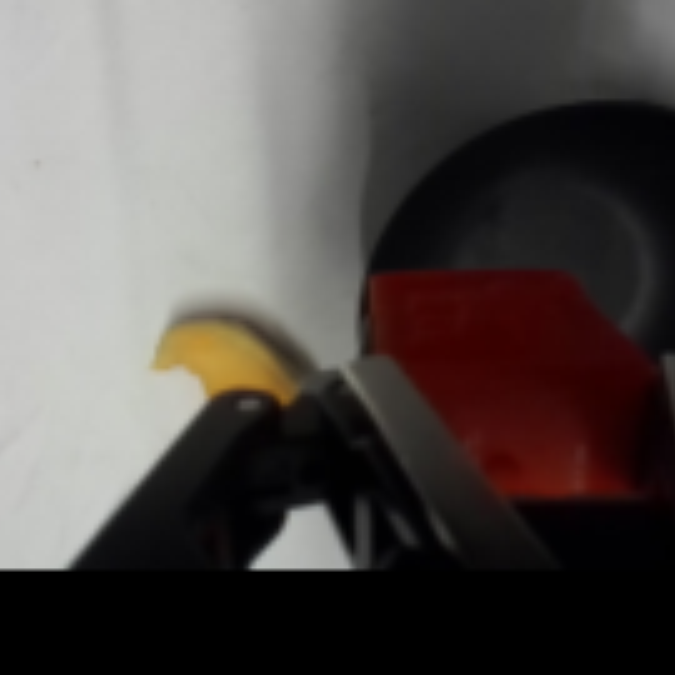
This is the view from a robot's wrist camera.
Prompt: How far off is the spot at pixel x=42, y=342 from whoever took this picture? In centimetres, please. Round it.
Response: Around 32 cm.

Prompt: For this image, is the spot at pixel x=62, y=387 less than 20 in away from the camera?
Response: Yes.

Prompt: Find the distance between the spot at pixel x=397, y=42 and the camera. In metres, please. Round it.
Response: Around 0.25 m.

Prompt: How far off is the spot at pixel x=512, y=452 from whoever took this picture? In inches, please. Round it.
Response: Around 5 in.

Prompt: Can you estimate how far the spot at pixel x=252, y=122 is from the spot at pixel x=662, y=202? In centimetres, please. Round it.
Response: Around 19 cm.

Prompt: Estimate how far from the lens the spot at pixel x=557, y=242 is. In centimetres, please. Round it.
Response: Around 27 cm.

